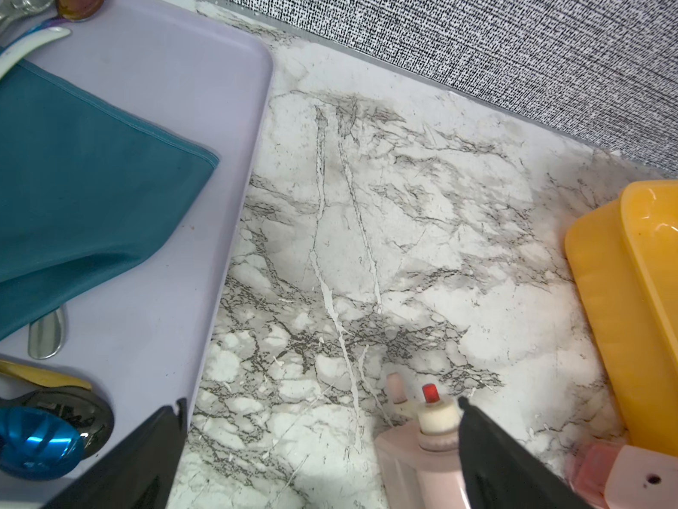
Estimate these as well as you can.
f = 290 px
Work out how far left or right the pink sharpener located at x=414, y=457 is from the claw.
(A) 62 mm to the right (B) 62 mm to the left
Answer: A
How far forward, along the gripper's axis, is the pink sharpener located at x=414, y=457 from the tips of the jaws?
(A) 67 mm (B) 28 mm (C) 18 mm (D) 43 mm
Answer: D
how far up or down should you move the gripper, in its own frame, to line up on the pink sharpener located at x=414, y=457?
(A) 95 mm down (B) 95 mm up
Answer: A
